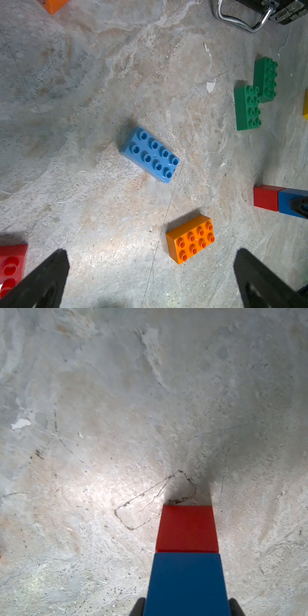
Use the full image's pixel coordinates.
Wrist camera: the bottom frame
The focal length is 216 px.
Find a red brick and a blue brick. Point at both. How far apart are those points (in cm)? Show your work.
Red brick: at (186, 528), depth ≈ 11.9 cm
Blue brick: at (185, 581), depth ≈ 8.9 cm
Difference across the image ≈ 1.5 cm
Depth difference = 11.9 − 8.9 = 3.0 cm
Straight-line distance = √(difference across the image² + depth difference²) = √(1.5² + 3.0²) = 3.4 cm
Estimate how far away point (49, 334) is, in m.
0.099
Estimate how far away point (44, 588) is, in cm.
17.5
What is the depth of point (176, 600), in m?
0.082
